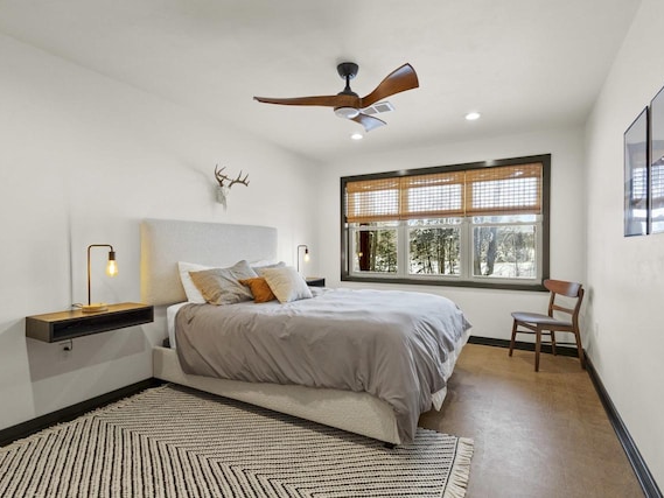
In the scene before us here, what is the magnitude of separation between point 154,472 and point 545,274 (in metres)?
4.22

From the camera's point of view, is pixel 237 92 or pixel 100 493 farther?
pixel 237 92

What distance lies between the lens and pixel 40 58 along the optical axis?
2.58 m

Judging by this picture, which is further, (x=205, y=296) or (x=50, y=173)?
(x=205, y=296)

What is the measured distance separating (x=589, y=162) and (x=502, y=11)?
2296 mm

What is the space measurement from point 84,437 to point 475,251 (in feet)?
14.1

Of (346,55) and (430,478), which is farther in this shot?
(346,55)

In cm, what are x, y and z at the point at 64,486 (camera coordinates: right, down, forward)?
(-136, 122, 191)

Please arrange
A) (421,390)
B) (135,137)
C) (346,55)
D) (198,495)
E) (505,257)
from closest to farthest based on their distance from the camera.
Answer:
(198,495) → (421,390) → (346,55) → (135,137) → (505,257)

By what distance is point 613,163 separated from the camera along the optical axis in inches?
103

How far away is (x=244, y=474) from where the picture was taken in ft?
6.51

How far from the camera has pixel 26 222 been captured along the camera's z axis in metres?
2.49

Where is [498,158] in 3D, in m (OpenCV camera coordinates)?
(2.05, -1.12, 4.43)

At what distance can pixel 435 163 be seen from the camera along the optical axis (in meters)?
4.81

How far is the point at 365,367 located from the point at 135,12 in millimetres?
2485

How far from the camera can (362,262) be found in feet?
18.3

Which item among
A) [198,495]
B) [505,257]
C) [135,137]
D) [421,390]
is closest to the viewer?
[198,495]

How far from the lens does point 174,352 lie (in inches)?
123

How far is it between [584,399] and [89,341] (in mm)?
3861

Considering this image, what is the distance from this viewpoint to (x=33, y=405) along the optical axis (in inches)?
98.9

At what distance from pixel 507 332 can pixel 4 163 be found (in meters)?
4.91

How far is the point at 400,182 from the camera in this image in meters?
5.09

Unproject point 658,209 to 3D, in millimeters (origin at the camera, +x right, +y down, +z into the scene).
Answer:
(1555, -189, 1693)
